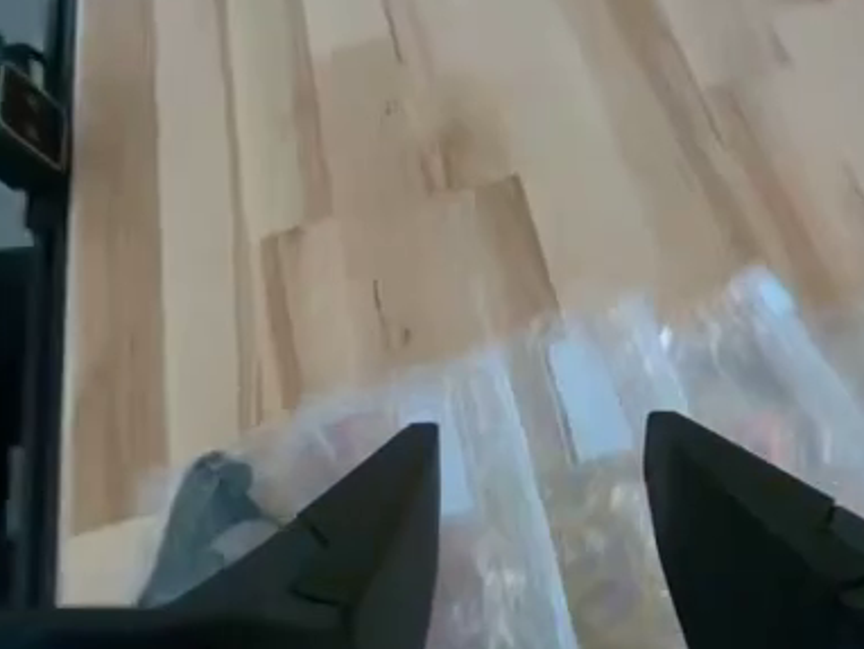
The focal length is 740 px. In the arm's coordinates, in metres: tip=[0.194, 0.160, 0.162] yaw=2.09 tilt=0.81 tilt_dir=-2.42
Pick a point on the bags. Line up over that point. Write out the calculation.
Bags: pixel (661, 394)
Where the gripper would land: (598, 572)
Gap right in the image ≈ 0.026 m
Gap up in the image ≈ 0.059 m
Image right, in the arm's axes = (cos(yaw), sin(yaw)) = (cos(2.09), sin(2.09)) = (-0.496, 0.868)
Image up, in the arm's axes = (-sin(yaw), cos(yaw)) = (-0.868, -0.496)
Move = gap right × image right + gap up × image up = 0.026 × (-0.496, 0.868) + 0.059 × (-0.868, -0.496) = (-0.064, -0.007) m
New position = tip + move = (0.194, 0.160) + (-0.064, -0.007) = (0.130, 0.153) m
Distance to move = √((-0.064)² + (-0.007)²) = 0.064 m
Already lined up (within 0.02 m)? 0.064 ≥ 0.02, so no
